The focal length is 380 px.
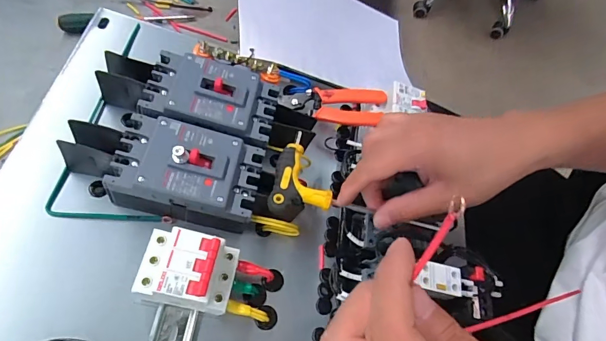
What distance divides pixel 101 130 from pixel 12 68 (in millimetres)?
295

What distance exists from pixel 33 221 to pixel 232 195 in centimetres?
18.0

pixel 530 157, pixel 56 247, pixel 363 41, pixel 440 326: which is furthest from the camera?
pixel 363 41

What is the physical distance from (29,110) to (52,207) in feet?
0.71

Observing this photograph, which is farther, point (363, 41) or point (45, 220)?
point (363, 41)

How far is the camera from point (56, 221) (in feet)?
1.17

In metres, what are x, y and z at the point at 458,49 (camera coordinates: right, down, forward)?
(0.593, -0.463, 1.460)

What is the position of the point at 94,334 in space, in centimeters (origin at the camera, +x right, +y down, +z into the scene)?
(-18.2, 14.3, 33.3)

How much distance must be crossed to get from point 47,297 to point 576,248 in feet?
1.69

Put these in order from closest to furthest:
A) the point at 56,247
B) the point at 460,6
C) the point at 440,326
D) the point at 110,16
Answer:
the point at 440,326, the point at 56,247, the point at 110,16, the point at 460,6

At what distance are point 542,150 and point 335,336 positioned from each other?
23.6 centimetres

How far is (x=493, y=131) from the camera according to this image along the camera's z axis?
314 millimetres

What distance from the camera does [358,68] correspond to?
2.302 ft

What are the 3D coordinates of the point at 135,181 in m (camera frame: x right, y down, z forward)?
(-0.144, 0.009, 0.330)

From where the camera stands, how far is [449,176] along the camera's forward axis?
0.30 meters

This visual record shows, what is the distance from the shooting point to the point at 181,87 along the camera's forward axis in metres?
0.38

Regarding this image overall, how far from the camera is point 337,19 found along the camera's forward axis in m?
0.64

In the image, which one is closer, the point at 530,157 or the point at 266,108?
the point at 530,157

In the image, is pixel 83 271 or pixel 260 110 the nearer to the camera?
pixel 83 271

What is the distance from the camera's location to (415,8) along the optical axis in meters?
1.49

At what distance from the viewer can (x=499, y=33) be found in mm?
1384

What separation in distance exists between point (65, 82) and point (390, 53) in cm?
52.1

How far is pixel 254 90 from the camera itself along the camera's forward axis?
404 millimetres
